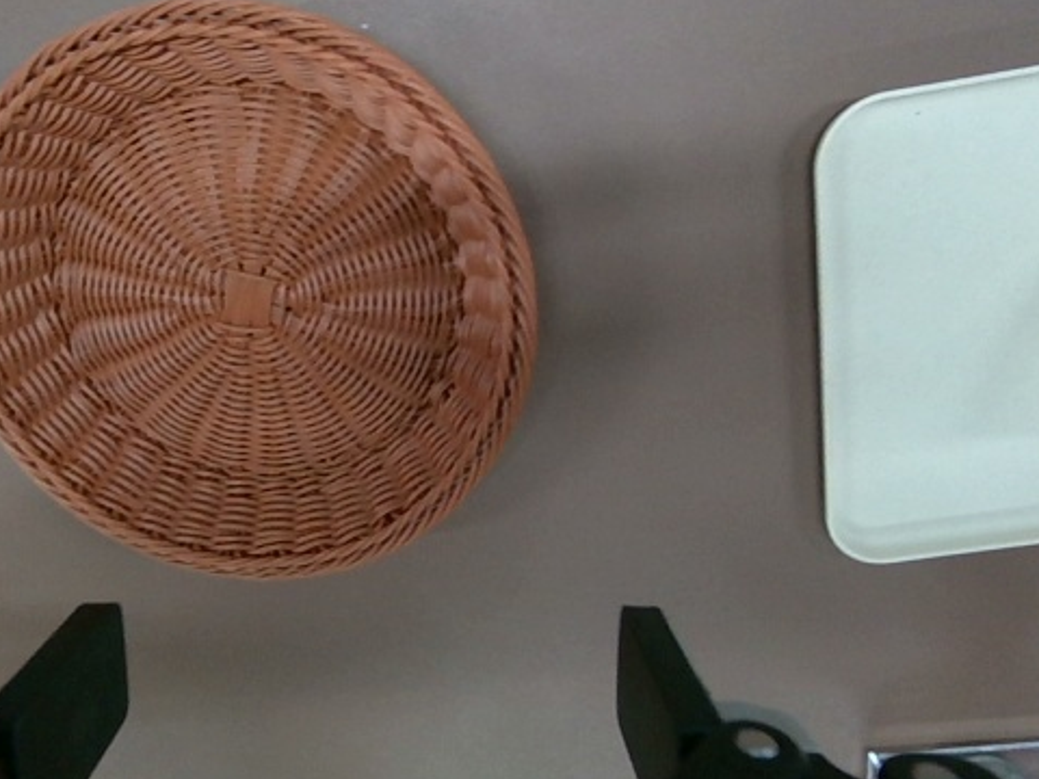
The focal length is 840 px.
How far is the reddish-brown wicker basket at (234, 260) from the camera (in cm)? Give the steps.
Physical size ≈ 28.7 cm
Opposite edges: (21, 69), (454, 502)
Size in the image = sqrt((454 - 21)^2 + (502 - 69)^2) = 612 px
Distance = focal length * physical size / size in the image = 840 * 28.7 / 612 = 39.4 cm
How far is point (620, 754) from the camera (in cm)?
55.4
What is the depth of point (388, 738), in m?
0.559
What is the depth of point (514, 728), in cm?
55.0
